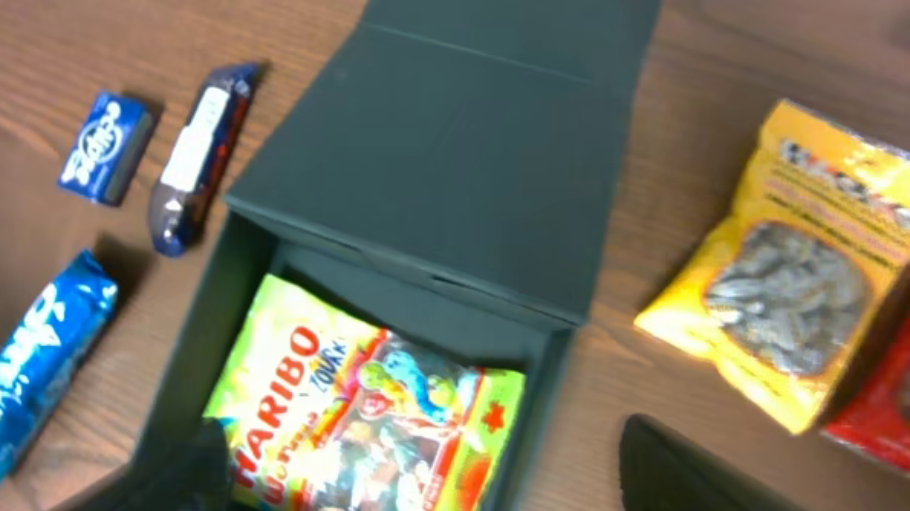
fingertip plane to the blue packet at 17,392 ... 0.180 m
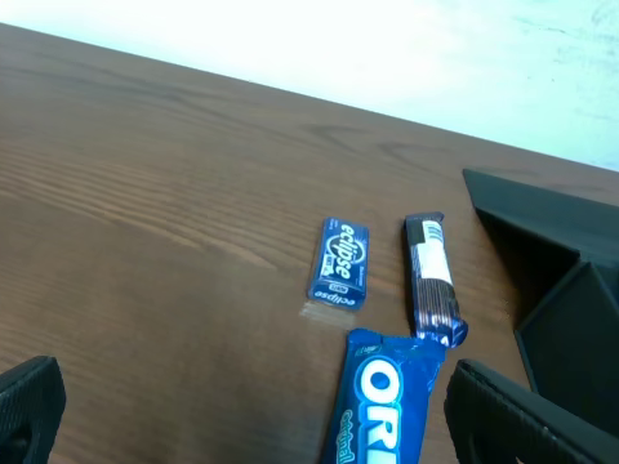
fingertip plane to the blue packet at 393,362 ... 0.108 m
